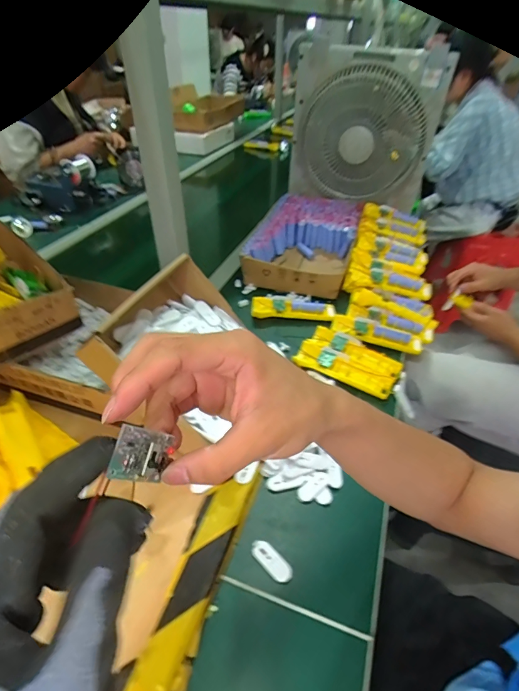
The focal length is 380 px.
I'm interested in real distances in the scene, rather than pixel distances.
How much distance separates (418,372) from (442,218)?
1345mm

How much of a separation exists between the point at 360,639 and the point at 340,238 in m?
0.788

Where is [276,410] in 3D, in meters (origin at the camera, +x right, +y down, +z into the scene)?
(0.009, 0.036, 0.214)

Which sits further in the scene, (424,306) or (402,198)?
(402,198)

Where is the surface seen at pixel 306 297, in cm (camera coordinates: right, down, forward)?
(9.8, -10.1, 80.3)

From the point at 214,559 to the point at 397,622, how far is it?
28.6 centimetres

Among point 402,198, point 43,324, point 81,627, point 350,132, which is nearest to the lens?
point 81,627

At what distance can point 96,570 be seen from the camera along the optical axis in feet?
0.457

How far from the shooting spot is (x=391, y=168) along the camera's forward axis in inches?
37.91

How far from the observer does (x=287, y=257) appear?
951 mm

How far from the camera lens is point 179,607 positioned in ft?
1.229

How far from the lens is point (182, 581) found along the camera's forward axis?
393 mm

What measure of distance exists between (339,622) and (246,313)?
52.5cm

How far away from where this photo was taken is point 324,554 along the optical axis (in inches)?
17.02

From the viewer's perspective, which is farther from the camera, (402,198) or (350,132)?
(402,198)

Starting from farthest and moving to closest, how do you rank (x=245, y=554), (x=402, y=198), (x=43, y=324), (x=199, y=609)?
(x=402, y=198), (x=43, y=324), (x=245, y=554), (x=199, y=609)

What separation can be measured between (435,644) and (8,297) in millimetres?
731

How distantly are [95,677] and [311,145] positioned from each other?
3.589 ft

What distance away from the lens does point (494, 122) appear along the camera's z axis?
1.322 metres

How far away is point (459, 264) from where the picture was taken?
2167 mm

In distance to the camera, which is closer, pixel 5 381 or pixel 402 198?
pixel 5 381

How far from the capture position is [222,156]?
1.851 m

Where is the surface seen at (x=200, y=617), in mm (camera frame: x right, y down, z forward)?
(-58, 267, 374)
